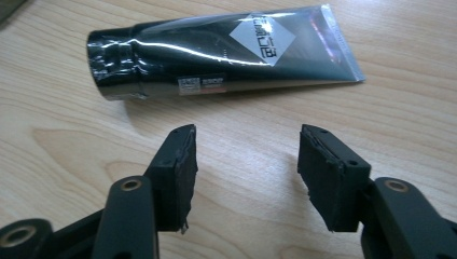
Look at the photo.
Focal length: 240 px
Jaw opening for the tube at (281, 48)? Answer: 43 mm
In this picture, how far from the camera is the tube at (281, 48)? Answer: 131 mm
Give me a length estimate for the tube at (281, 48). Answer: 146 mm
